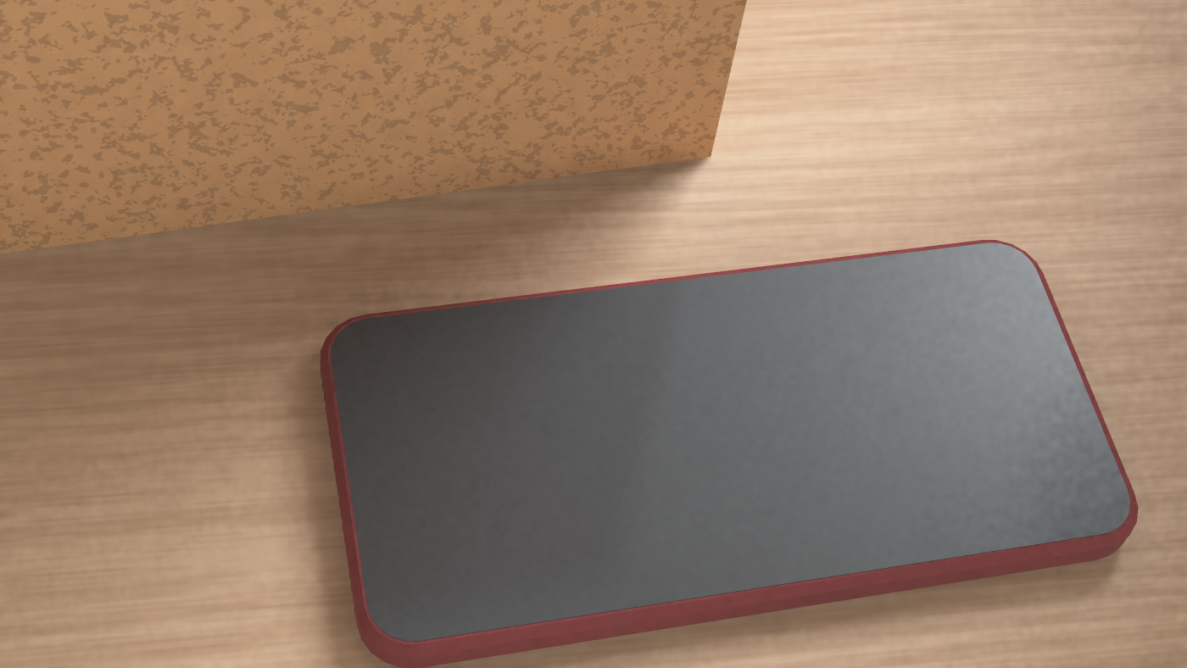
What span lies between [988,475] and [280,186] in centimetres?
14.3

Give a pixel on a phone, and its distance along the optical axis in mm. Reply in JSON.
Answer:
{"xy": [710, 448], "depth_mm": 309}

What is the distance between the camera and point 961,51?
0.379 metres

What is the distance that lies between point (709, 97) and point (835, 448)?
7.6 cm

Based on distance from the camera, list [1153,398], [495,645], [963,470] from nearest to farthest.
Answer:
[495,645]
[963,470]
[1153,398]

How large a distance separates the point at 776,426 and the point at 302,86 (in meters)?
0.105

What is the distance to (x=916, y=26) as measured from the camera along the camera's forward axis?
382mm

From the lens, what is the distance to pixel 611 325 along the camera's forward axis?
32.2cm

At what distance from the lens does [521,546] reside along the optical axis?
296 mm

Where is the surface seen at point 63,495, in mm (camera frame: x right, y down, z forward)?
(-93, 28, 302)

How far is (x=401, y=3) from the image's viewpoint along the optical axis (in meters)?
0.298

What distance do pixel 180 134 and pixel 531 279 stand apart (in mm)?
72

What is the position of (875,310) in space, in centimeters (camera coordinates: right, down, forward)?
(5.4, -0.4, 32.9)

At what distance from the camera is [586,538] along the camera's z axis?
0.298m

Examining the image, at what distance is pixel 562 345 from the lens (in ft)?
1.046

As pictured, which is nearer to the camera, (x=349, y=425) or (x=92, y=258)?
(x=349, y=425)

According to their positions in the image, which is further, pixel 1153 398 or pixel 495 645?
pixel 1153 398

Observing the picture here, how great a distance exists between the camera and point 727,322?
32.5cm
